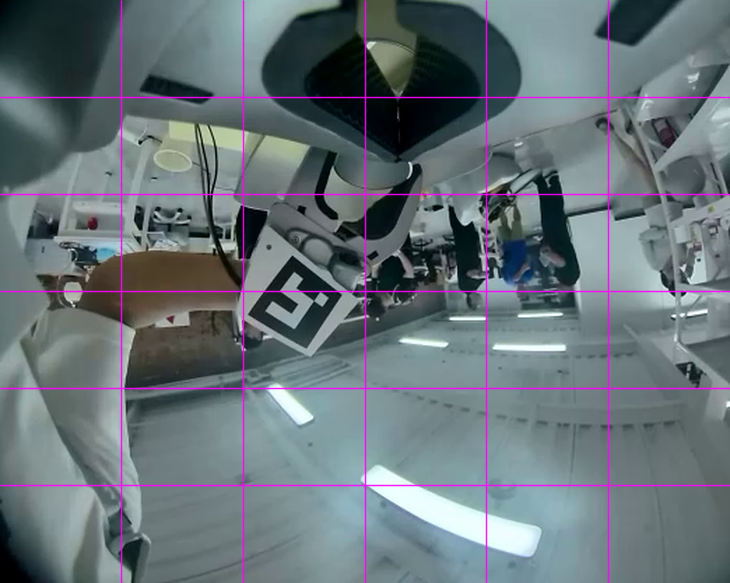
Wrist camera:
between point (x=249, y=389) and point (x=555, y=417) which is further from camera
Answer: point (x=249, y=389)
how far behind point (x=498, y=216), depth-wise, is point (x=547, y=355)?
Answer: approx. 3.7 ft
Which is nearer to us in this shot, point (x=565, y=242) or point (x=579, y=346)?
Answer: point (x=565, y=242)
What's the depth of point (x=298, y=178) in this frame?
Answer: approx. 0.6 ft
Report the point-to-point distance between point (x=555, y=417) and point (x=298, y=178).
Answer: approx. 10.2 ft
